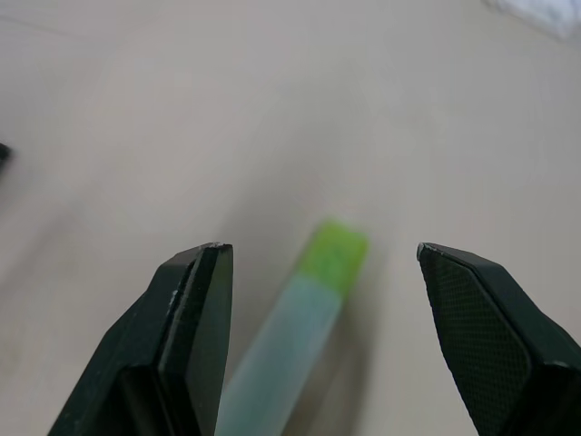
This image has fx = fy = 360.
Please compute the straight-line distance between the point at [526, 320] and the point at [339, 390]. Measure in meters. 0.088 m
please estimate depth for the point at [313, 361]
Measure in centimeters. 13.9 cm
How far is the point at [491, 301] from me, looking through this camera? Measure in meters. 0.068 m
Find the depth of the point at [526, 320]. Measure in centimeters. 6.3 cm
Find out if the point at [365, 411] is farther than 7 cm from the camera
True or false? true
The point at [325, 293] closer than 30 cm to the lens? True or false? true
